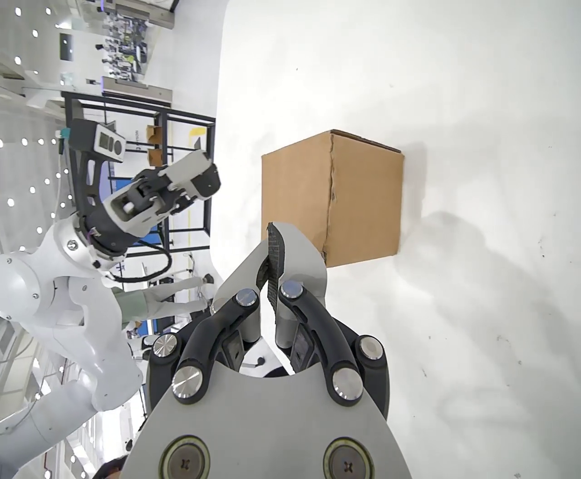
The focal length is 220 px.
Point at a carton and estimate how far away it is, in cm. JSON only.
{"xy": [337, 199], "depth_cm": 13.4}
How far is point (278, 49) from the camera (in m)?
0.282
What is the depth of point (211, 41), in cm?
221.6
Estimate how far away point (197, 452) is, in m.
0.046
